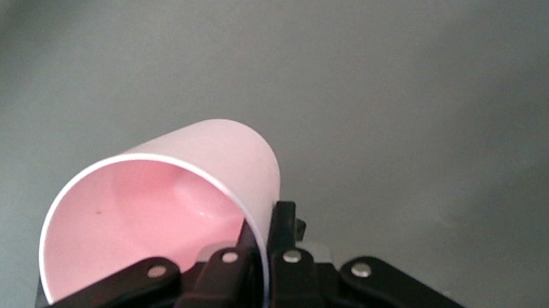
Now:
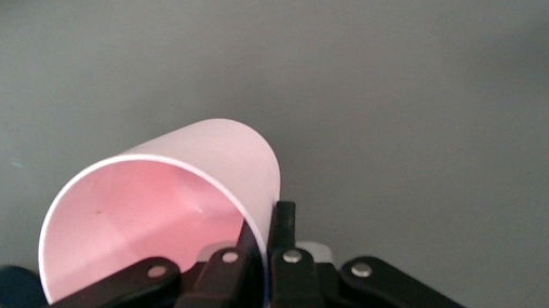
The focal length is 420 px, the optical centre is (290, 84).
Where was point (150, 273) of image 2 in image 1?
on the gripper
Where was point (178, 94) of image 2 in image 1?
[264, 29]
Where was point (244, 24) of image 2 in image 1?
out of view
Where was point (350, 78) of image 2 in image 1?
out of view
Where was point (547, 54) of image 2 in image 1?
out of view
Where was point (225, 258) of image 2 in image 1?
on the gripper
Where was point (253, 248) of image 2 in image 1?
on the gripper
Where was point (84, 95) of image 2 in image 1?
[175, 63]
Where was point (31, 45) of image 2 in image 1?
[114, 30]
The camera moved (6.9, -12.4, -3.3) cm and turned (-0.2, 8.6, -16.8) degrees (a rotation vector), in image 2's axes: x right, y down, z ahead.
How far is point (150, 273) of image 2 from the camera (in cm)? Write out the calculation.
Match in image 1: it moves with the camera, so can't triangulate
Depth by eye ≈ 11.0 cm
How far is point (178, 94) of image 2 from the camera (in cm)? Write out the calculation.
Match in image 1: (264, 29)
Lens distortion: small
With the camera's turn undone = (264, 29) rotated by (0.2, -8.6, 16.8) degrees = (218, 12)
Disparity in y = 12 - 94 = -82 px
Pixels from centre = 12 - 84 = -72 px
Depth = (focal length * move down - pixels from centre * move ahead) / disparity = (420 * (-12.4) - (-72) * (-3.3)) / (-82) = (-5208 - 237.6) / (-82) = -5445.6 / (-82) = 66.4 cm
